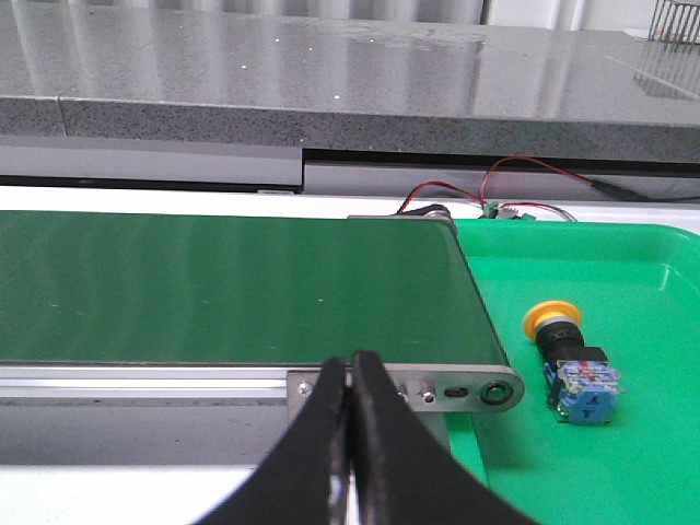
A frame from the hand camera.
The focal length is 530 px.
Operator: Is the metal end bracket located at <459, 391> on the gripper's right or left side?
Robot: right
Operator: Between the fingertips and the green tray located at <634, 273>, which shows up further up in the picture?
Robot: The green tray located at <634, 273>.
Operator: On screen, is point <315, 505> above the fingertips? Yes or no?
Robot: No.
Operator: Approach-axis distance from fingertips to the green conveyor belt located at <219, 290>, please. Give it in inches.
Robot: 7.0
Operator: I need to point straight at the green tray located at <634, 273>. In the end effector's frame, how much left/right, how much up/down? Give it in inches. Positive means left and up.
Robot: (-9.2, -4.0)
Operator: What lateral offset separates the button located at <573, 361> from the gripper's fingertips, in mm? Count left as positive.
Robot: -130
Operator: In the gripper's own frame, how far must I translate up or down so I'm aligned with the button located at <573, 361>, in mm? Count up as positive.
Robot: -100
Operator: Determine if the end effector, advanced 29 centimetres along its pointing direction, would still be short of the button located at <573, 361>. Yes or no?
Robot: No.
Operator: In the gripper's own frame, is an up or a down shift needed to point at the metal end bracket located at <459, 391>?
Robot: down
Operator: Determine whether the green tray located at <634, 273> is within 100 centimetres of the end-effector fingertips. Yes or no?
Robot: Yes.
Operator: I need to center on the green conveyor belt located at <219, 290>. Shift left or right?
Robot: left
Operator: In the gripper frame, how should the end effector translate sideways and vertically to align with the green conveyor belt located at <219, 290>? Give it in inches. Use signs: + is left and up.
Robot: (2.9, -2.2)
